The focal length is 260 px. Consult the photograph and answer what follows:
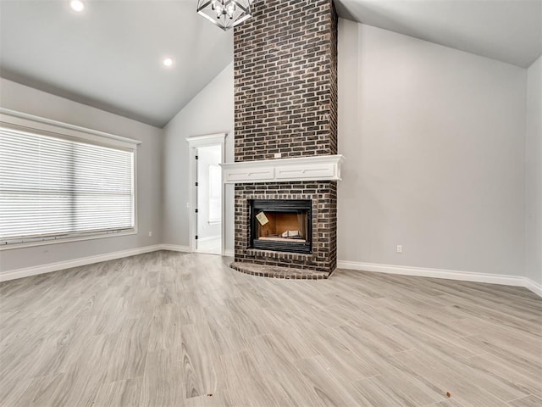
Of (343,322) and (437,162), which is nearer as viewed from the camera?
(343,322)

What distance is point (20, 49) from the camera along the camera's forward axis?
11.1 ft

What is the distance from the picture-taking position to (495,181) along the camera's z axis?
3416 mm

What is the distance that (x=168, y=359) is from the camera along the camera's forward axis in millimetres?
1765

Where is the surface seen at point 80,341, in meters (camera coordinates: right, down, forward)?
(-1.47, 1.06, 2.01)

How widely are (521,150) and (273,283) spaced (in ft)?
11.8

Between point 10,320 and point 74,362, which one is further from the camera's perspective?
point 10,320

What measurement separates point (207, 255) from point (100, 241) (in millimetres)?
1928

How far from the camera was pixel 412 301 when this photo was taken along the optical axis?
280cm

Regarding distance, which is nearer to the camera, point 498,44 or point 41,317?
point 41,317

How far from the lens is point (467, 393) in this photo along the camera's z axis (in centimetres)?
145

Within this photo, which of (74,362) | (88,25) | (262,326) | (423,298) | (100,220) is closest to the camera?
(74,362)

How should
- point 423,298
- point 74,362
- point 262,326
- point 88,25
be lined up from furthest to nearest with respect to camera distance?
point 88,25
point 423,298
point 262,326
point 74,362

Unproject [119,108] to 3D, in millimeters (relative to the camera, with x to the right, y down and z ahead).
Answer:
(-2873, -1794, 4957)

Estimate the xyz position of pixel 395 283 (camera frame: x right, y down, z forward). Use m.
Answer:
(1.64, 1.05, 3.42)

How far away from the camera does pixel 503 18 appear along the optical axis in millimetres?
2740

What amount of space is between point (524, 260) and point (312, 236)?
268 centimetres

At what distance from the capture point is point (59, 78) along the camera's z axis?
3.90 meters

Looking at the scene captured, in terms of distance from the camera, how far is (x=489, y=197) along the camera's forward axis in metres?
3.45

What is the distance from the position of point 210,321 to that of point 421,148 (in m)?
3.58

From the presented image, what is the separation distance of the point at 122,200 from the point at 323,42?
461 centimetres

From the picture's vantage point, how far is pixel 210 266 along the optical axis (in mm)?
4352

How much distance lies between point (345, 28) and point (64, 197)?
17.5 feet
